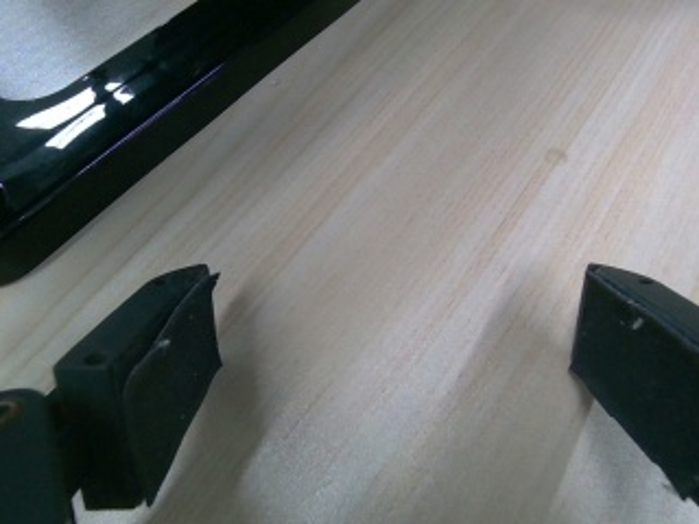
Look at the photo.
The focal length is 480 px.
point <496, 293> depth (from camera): 0.111 metres
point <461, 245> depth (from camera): 0.117 metres
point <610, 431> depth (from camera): 0.096 metres
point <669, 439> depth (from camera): 0.066 metres
